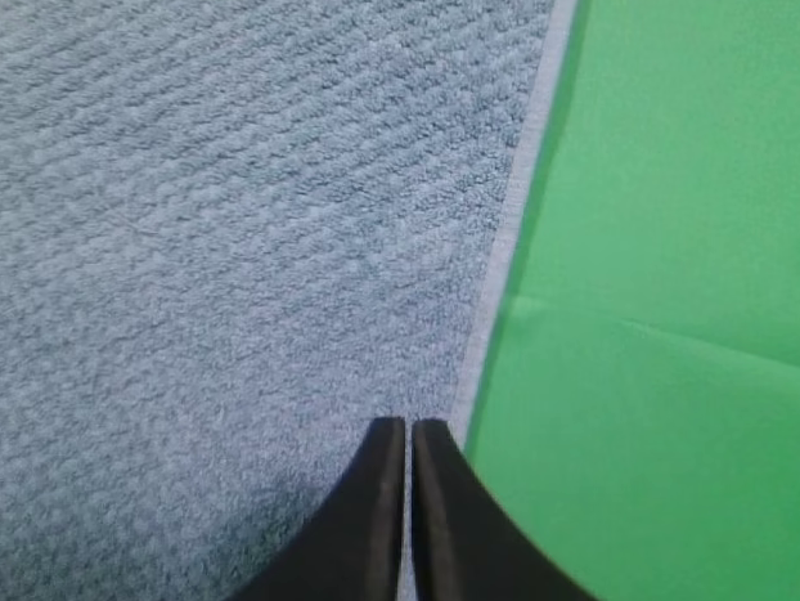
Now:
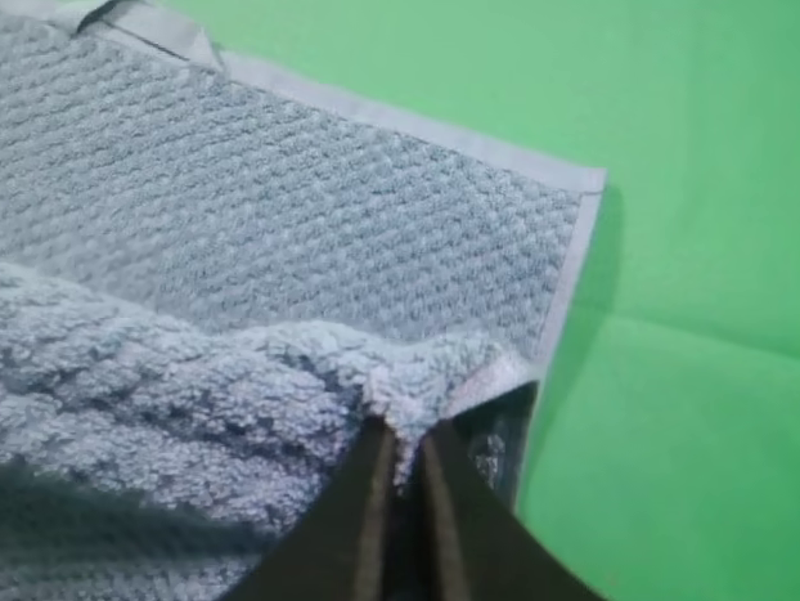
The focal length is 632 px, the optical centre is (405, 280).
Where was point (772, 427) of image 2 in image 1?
out of view
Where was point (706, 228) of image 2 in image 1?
out of view
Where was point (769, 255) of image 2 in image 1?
out of view
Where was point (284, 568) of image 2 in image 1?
on the gripper
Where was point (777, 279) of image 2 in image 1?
out of view
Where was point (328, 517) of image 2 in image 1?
on the gripper
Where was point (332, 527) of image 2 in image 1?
on the gripper
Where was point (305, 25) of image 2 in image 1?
out of view
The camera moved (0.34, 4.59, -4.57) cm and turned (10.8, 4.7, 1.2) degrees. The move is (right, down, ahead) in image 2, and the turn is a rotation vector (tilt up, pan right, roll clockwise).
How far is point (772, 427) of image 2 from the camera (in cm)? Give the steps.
Match in image 1: out of view, so can't triangulate
Depth ≈ 25.4 cm
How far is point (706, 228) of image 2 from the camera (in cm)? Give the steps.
Match in image 1: out of view, so can't triangulate
Depth ≈ 26.8 cm
